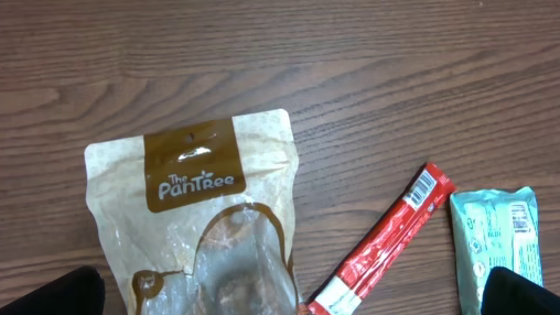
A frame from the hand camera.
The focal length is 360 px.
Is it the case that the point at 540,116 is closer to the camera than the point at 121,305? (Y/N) N
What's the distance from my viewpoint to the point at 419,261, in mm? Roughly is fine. 300
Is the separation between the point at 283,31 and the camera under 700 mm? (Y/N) Y
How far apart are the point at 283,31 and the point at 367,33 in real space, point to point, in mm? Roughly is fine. 74
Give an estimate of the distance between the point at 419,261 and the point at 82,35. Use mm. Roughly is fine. 329
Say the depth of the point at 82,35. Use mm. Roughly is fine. 281
